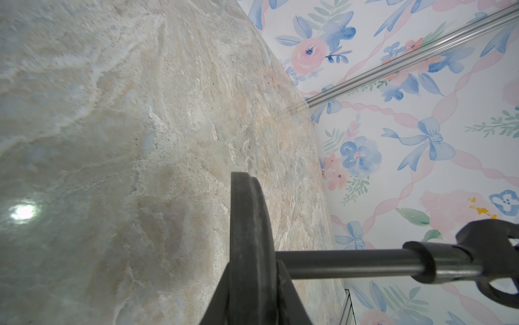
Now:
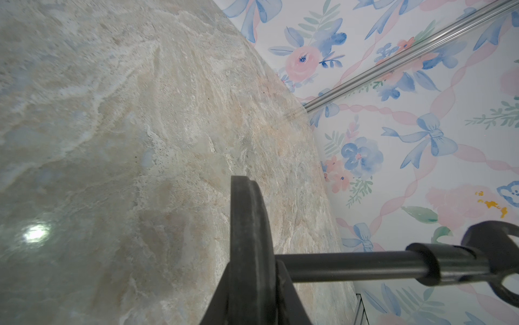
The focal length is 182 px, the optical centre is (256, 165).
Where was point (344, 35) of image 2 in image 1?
[353, 30]
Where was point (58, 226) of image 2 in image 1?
[50, 207]
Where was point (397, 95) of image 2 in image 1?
[401, 96]
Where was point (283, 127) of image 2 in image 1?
[285, 121]
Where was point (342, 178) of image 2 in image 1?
[339, 176]
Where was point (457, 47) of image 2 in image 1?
[464, 52]
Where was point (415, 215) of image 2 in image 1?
[408, 216]
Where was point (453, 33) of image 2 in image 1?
[462, 38]
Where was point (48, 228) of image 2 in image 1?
[39, 209]
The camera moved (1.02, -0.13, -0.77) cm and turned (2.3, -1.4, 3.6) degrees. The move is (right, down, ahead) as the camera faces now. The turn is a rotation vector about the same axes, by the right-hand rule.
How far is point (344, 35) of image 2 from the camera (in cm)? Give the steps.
Match in image 1: (353, 30)
Lens distortion: small, but non-square pixels can throw off triangulation
Depth by eye ≈ 57.7 cm
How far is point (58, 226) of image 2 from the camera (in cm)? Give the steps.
Match in image 1: (50, 207)
Lens distortion: small
Corrected for the turn = (50, 207) rotated by (-2.3, 1.4, -3.6) degrees = (61, 226)
Parallax in x = 61 - 58 = 3 px, too small to triangulate
Depth by eye ≈ 11.4 cm
